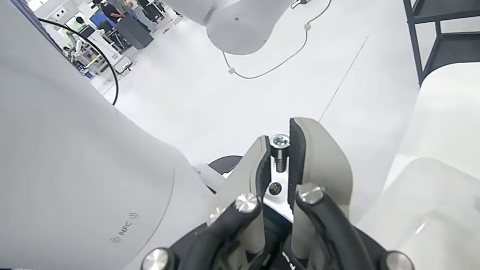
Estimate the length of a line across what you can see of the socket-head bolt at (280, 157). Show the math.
Actual size: about 1.8 cm
Opposite edges: (278, 133), (282, 172)
Size in the image = sqrt((282 - 278)^2 + (172 - 133)^2) = 39 px
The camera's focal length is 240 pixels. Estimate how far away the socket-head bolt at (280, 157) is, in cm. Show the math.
Depth = focal length * actual size / size in the image = 240 * 1.8 / 39 = 11.1 cm
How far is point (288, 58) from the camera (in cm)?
212.1
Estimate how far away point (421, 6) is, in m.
0.988
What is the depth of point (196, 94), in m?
2.545
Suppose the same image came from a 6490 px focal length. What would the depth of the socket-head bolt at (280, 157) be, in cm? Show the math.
Depth = focal length * actual size / size in the image = 6490 * 1.8 / 39 = 299.5 cm
